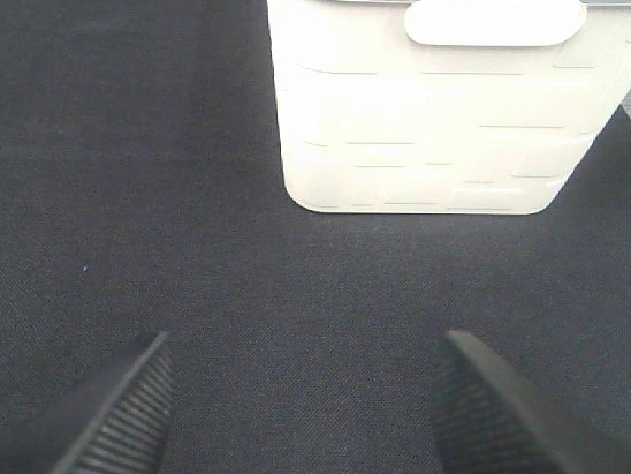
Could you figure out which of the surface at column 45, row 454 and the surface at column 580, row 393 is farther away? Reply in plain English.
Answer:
Of the surface at column 45, row 454 and the surface at column 580, row 393, the camera is farther from the surface at column 580, row 393.
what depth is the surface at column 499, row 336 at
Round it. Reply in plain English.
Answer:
The surface at column 499, row 336 is at a depth of 0.39 m.
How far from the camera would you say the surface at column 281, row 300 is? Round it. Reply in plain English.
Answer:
In this image, the depth of the surface at column 281, row 300 is roughly 0.40 m.
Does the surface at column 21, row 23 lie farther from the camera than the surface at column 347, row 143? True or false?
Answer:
true
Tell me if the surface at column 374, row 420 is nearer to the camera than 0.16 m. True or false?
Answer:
false
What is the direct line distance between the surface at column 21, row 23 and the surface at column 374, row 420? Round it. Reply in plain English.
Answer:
The distance from the surface at column 21, row 23 to the surface at column 374, row 420 is 0.52 m.
